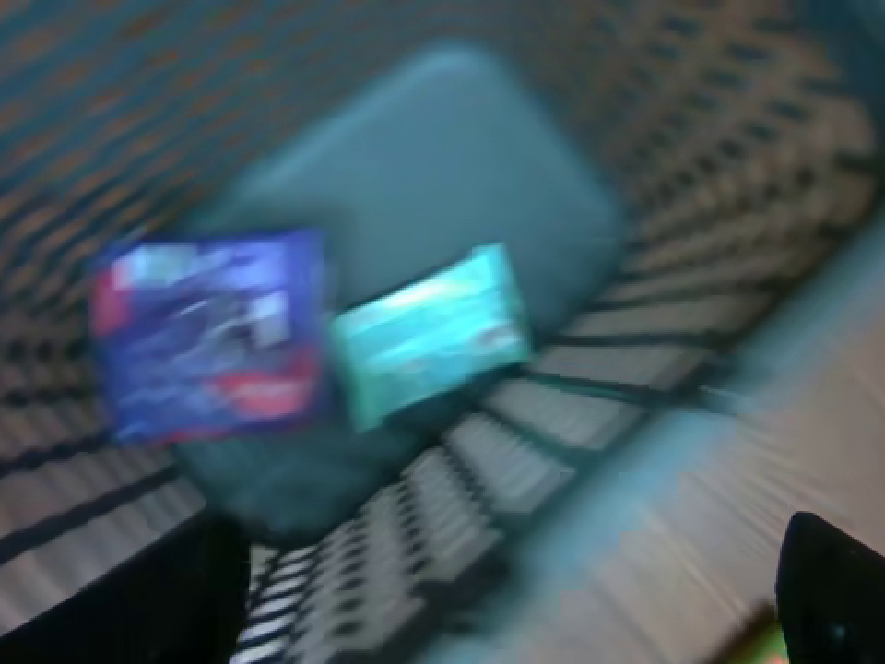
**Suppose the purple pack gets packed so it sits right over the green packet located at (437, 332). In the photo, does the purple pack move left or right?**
Right.

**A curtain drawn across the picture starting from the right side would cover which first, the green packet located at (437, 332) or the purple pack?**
The green packet.

